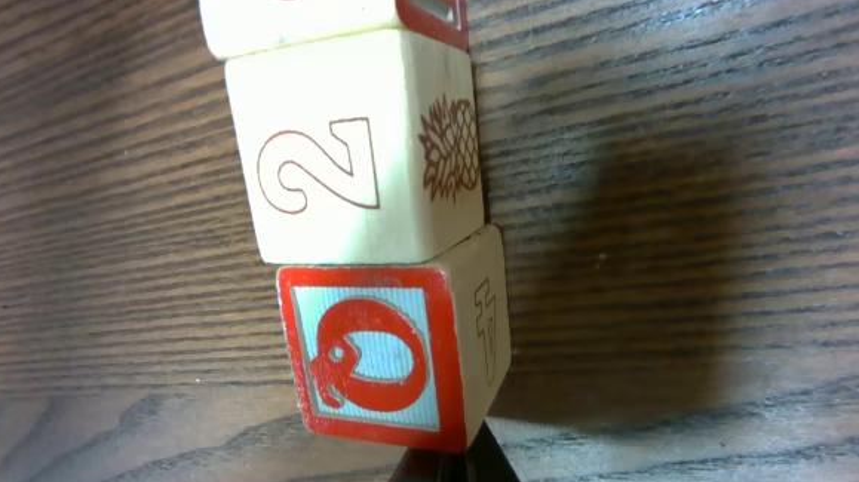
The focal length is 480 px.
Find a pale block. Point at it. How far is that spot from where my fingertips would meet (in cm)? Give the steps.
Where the fingertips would meet: at (451, 437), depth ≈ 9.5 cm
Pale block: at (254, 24), depth ≈ 6.4 cm
Ahead = object depth − fingertip depth = 6.4 − 9.5 = -3.1 cm
Right of the fingertips ≈ -2.7 cm
Down from the fingertips ≈ -6.7 cm
Straight-line distance = √(ahead² + right² + down²) = √((-3.1)² + (-2.7)² + (-6.7)²) = 7.9 cm
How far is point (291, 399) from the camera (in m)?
0.122
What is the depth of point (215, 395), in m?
0.131
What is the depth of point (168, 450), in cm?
14.4
